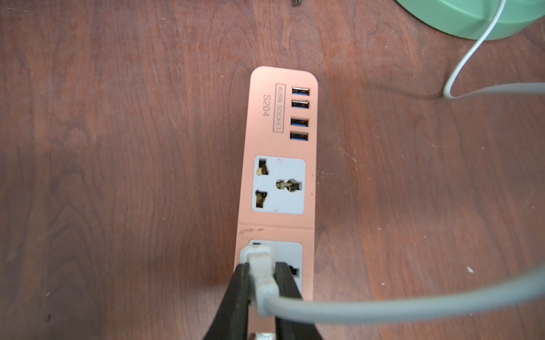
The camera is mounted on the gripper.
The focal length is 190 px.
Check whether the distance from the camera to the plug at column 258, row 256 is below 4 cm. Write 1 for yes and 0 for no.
0
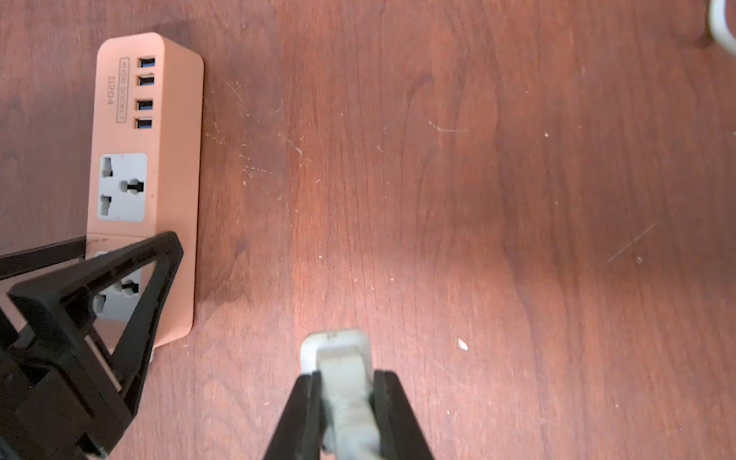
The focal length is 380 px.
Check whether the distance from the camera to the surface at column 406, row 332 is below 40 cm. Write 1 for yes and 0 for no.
1
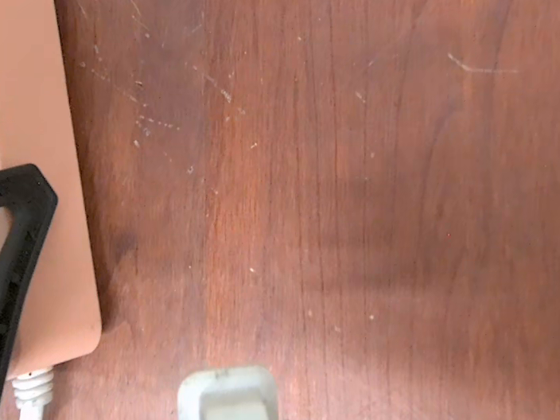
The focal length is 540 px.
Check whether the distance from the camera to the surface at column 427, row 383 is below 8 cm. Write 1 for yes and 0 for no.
0
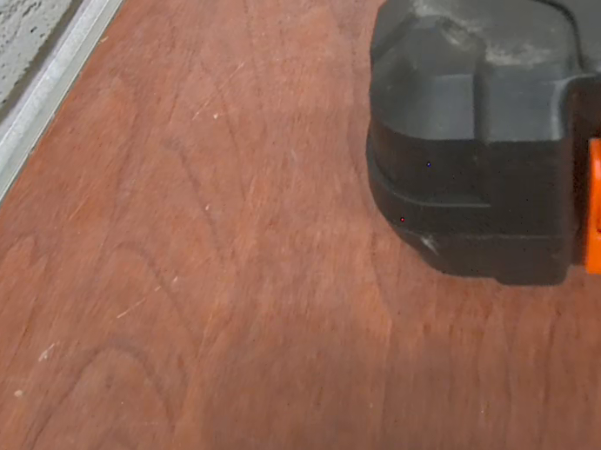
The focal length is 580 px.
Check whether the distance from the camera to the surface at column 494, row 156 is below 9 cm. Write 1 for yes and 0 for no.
0
